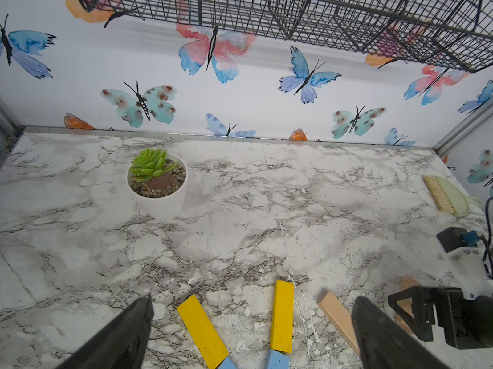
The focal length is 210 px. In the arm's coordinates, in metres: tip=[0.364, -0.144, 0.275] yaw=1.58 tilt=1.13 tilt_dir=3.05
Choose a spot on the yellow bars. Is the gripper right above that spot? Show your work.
Yellow bars: at (201, 329)
Going straight down, the gripper lands at: (211, 339)
Gap right in the image ≈ -0.015 m
Gap up in the image ≈ 0.010 m
Image right, in the arm's axes = (cos(yaw), sin(yaw)) = (cos(1.58), sin(1.58)) = (-0.009, 1.000)
Image up, in the arm's axes = (-sin(yaw), cos(yaw)) = (-1.000, -0.009)
Move = gap right × image right + gap up × image up = -0.015 × (-0.009, 1.000) + 0.010 × (-1.000, -0.009) = (-0.010, -0.015) m
Goal = tip + move = (0.364, -0.144) + (-0.010, -0.015) = (0.354, -0.159) m
Length of the move = √((-0.010)² + (-0.015)²) = 0.018 m
Lined up (within 0.02 m)? 0.018 < 0.02, so yes
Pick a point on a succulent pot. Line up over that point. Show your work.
Succulent pot: at (157, 182)
Going straight down, the gripper lands at: (211, 339)
Gap right in the image ≈ -0.107 m
Gap up in the image ≈ 0.185 m
Image right, in the arm's axes = (cos(yaw), sin(yaw)) = (cos(1.58), sin(1.58)) = (-0.009, 1.000)
Image up, in the arm's axes = (-sin(yaw), cos(yaw)) = (-1.000, -0.009)
Move = gap right × image right + gap up × image up = -0.107 × (-0.009, 1.000) + 0.185 × (-1.000, -0.009) = (-0.184, -0.109) m
Goal = tip + move = (0.364, -0.144) + (-0.184, -0.109) = (0.180, -0.253) m
Length of the move = √((-0.184)² + (-0.109)²) = 0.214 m
Already lined up (within 0.02 m)? 0.214 ≥ 0.02, so no
